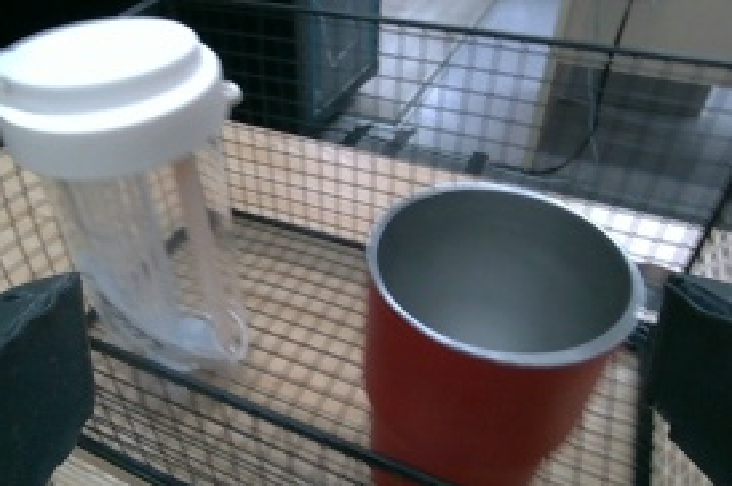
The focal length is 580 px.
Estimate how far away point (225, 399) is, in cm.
19.7
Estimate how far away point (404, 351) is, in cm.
17.3
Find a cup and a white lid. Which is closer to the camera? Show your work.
Cup: at (506, 287), depth ~ 23.8 cm
White lid: at (110, 97), depth ~ 19.6 cm
Compare the depths: 19.6 < 23.8
Closer: white lid
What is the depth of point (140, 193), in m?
0.215
